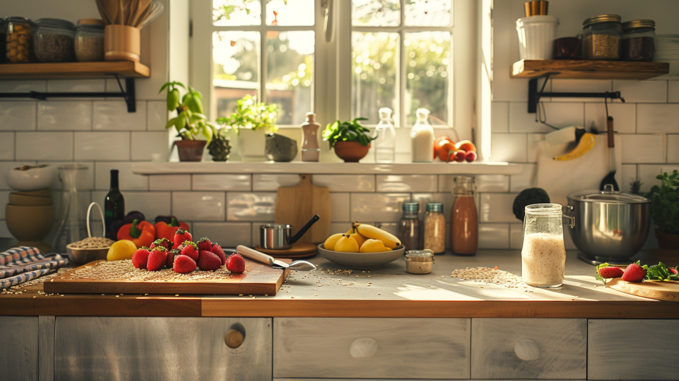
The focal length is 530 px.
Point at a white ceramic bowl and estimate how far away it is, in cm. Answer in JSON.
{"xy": [361, 258], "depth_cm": 145.3}
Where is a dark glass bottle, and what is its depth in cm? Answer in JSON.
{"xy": [113, 203], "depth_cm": 168.2}
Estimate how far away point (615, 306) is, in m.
1.207
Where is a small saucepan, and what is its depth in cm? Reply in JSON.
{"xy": [282, 234], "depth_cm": 162.8}
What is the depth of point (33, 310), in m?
1.234
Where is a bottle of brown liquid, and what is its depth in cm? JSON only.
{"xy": [463, 218], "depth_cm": 169.9}
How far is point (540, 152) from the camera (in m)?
1.771
